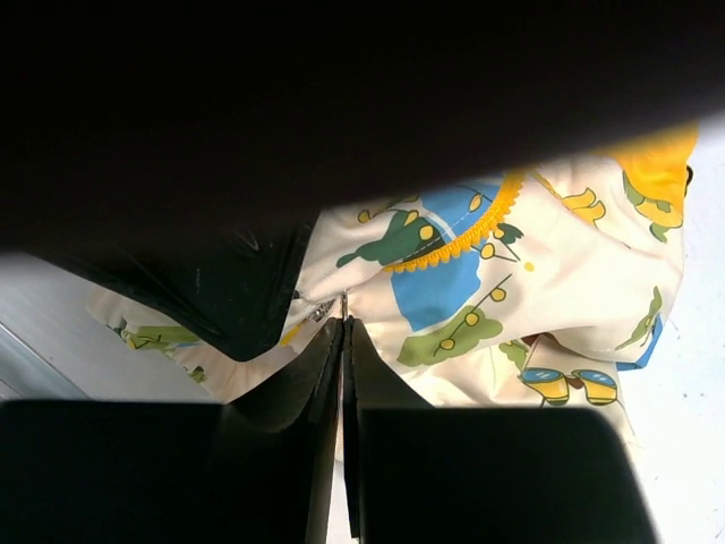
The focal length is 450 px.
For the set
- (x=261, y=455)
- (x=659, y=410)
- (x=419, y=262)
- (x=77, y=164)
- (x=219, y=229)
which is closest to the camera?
(x=261, y=455)

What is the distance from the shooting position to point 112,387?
23.0 cm

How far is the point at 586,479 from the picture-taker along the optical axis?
1.20 inches

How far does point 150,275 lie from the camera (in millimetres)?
92

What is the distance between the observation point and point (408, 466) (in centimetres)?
3.1

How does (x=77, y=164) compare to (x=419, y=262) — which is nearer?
(x=77, y=164)

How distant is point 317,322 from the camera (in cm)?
16.3

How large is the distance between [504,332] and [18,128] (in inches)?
6.55

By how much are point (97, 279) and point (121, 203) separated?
0.017 m

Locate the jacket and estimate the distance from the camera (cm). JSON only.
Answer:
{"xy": [544, 295], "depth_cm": 18.9}

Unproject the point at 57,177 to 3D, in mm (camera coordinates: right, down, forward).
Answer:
(-51, -17, 72)

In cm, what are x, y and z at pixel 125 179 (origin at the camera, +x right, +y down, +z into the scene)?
(-4.2, -1.7, 7.7)

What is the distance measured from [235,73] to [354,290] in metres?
0.105

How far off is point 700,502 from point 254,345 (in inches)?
18.54

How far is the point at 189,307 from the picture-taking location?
0.101 m

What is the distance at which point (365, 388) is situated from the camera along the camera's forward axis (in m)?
0.087

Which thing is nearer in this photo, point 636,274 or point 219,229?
point 219,229

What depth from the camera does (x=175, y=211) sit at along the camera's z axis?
0.282 ft
